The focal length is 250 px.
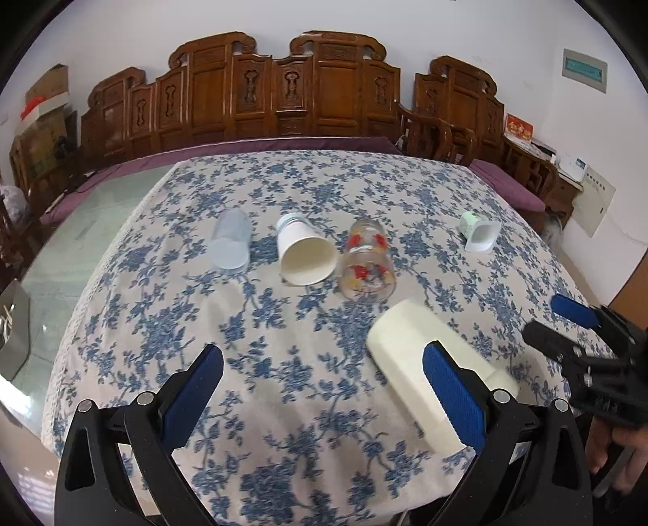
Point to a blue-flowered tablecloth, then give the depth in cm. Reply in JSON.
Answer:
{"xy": [284, 384], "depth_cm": 22.0}

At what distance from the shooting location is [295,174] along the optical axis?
0.542 m

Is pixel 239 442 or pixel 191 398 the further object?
pixel 239 442

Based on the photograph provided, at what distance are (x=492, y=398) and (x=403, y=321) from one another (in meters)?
0.140

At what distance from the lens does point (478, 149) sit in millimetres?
1219

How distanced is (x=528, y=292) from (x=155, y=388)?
551 mm

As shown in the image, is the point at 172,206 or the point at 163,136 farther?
the point at 163,136

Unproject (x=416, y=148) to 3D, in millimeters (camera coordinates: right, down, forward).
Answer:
(417, -564, 954)

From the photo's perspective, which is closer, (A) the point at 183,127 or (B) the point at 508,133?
(A) the point at 183,127

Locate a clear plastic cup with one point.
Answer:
[231, 243]

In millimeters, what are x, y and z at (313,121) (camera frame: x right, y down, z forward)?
(-52, -813, 1137)

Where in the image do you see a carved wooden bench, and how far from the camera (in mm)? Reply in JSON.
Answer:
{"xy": [284, 93], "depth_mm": 1044}

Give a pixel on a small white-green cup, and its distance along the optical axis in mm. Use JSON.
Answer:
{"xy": [480, 233], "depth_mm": 361}

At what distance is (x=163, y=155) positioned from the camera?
1.030m

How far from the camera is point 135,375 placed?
0.200m

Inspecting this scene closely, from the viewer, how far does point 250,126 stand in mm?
1115

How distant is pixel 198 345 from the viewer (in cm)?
23.9

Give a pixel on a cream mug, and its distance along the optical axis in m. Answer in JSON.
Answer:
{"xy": [409, 356], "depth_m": 0.186}

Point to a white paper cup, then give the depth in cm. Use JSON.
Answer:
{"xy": [304, 251], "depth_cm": 28.3}

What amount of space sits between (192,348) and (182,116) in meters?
1.401

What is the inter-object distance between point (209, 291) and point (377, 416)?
9.49 inches

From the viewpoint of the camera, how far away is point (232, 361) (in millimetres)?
231

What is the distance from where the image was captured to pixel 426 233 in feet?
1.340
